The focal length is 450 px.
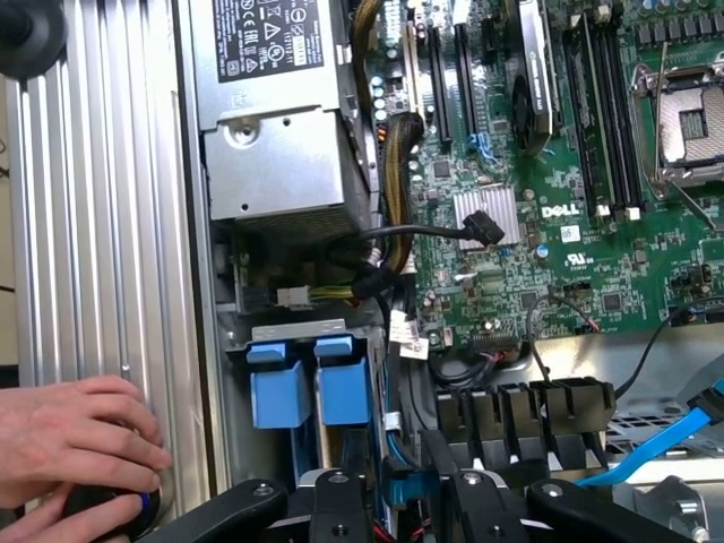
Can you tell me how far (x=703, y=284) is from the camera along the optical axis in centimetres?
31.4

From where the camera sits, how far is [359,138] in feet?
0.90

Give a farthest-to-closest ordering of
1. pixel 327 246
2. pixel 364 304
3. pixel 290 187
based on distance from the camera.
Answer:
pixel 364 304 > pixel 327 246 > pixel 290 187

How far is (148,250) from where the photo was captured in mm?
393

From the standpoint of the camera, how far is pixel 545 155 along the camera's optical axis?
0.34 meters

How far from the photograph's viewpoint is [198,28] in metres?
0.21

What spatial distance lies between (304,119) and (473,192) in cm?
17.5

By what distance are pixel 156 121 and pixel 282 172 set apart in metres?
0.26

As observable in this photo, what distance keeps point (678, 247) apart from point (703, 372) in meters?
0.10

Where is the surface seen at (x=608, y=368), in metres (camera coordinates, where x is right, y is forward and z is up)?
(0.188, 0.336, -0.070)

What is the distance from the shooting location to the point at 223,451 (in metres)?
0.20

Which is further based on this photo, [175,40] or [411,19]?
[411,19]

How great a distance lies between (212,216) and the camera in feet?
0.68

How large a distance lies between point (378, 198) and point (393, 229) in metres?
0.10

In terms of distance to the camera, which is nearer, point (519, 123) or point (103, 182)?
point (519, 123)

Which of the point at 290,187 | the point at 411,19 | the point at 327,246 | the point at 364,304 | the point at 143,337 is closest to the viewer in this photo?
the point at 290,187

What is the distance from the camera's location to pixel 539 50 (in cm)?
26.8

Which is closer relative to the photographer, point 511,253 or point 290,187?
point 290,187

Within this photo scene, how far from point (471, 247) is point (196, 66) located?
214 mm

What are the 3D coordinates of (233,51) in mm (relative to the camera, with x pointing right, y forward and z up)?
(-60, 207, 105)

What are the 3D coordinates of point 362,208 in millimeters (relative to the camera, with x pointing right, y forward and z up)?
(1, 285, 44)

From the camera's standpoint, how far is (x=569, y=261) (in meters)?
0.33

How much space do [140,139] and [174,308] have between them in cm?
15.6
